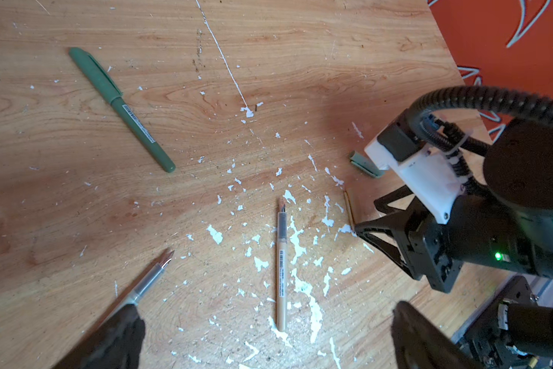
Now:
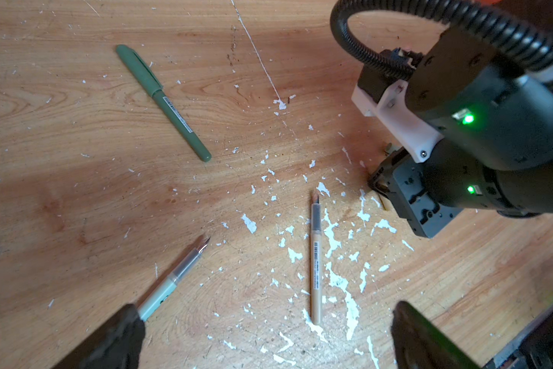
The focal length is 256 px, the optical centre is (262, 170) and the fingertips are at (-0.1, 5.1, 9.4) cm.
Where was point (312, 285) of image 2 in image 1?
[278, 293]
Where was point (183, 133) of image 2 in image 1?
[145, 143]
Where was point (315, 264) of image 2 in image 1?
[281, 272]
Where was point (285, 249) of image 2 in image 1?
[252, 258]
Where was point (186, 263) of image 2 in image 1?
[148, 278]
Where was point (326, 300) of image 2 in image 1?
[292, 306]
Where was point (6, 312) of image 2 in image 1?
out of view
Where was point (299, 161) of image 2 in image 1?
[266, 169]
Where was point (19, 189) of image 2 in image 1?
out of view
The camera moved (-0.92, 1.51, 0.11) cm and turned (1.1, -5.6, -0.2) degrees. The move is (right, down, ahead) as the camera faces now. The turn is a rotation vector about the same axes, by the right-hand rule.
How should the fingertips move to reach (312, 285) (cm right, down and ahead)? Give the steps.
In image 1: (278, 293)
Lens distortion: small, but non-square pixels can throw off triangulation
Depth ≈ 25.4 cm
Right of the camera ≈ 5.0 cm
Down from the camera ≈ 10.7 cm
Offset = (right, down, depth) - fingertips = (5.0, 10.7, 25.4) - (-0.1, 5.1, 9.4) = (5.1, 5.6, 16.0) cm
Would the fingertips close on that exact spot? no
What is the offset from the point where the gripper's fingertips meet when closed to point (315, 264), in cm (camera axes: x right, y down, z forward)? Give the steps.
In image 1: (281, 272)
Lens distortion: small
With the camera's turn undone = (281, 272) rotated by (-1.1, 5.6, 0.2) degrees = (306, 279)
Parallax in y = 279 - 264 = 15 px
Pixels from centre = 279 - 170 = 109 px
Depth = (focal length × move down - pixels from centre × move ahead) / parallax = (256 × 1.51 - 109 × 0.11) / 15 = (386.56 - 11.99) / 15 = 374.57 / 15 = 25.0 cm
Right of the camera ≈ 5.2 cm
Down from the camera ≈ 8.6 cm
Offset = (right, down, depth) - fingertips = (5.2, 8.6, 25.0) - (-0.1, 5.1, 9.4) = (5.3, 3.5, 15.6) cm
Would the fingertips close on that exact spot? no
